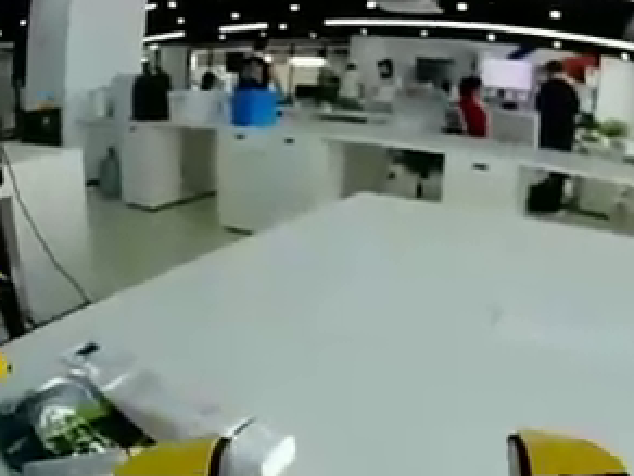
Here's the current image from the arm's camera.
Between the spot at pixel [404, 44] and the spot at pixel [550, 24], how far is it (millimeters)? 1793 mm.
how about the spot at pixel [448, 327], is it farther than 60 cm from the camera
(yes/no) No.
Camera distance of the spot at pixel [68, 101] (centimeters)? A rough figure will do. 356 cm.
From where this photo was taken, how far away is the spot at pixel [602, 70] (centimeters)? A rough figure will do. 421 cm.
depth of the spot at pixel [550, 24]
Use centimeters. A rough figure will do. 448 cm.
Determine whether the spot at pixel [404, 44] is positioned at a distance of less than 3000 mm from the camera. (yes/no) No.
